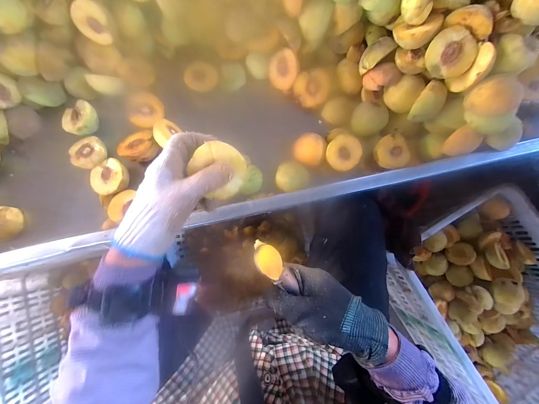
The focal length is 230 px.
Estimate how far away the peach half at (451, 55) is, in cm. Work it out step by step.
Opposite edges: (453, 25), (453, 78)
True span ≈ 7.6 cm
Span in the image = 78 - 25 = 53 px
Depth = focal length × true span / span in the image = 230 × 7.6 / 53 = 33.0 cm
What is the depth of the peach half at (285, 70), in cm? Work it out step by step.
Opposite edges: (284, 47), (285, 92)
True span ≈ 8.3 cm
Span in the image = √((285 - 284)² + (92 - 47)²) = 45 px
Depth = focal length × true span / span in the image = 230 × 8.3 / 45 = 42.4 cm
